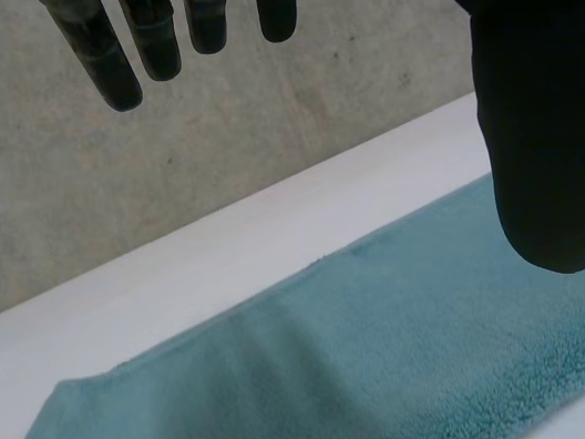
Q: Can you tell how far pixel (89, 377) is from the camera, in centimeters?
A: 37.2 centimeters.
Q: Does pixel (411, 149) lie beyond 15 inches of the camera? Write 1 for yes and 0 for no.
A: 1
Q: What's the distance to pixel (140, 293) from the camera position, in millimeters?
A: 500 millimeters.
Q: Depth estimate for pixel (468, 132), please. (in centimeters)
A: 63.2 centimeters.
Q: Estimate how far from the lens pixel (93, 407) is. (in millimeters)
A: 335 millimeters.
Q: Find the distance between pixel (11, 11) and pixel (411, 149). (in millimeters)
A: 563 millimeters.
